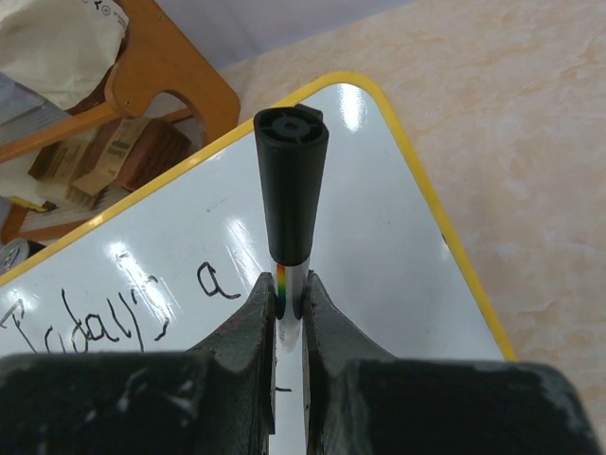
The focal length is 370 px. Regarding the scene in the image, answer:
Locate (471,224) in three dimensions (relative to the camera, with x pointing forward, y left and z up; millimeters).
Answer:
(322, -147, 6)

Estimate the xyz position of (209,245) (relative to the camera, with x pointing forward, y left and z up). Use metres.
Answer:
(0.212, 0.053, -0.009)

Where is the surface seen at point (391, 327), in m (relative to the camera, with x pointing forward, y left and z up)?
(0.207, -0.050, -0.054)

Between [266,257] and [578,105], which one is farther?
[578,105]

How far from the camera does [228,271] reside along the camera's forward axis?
21.4 centimetres

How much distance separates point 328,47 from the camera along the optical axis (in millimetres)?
507

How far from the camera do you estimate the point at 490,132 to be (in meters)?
0.349

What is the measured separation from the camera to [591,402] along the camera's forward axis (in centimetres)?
24.0

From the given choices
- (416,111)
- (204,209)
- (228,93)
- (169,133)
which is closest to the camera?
(204,209)

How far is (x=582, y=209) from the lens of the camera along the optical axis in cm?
28.8

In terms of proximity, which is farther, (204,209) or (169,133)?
(169,133)

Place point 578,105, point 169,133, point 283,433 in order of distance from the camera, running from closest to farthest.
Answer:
1. point 283,433
2. point 578,105
3. point 169,133

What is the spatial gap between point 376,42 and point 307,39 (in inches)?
4.59

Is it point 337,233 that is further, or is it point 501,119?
point 501,119

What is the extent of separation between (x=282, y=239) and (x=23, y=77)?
0.396 m

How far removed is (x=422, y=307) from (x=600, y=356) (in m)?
0.150

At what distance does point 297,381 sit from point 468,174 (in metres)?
0.243

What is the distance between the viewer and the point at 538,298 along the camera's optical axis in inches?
10.89

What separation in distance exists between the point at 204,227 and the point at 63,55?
0.266 metres

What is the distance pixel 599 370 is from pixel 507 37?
0.328 m

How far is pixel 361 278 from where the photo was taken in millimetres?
204

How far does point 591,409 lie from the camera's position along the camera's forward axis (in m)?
0.238

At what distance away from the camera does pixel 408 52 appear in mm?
438
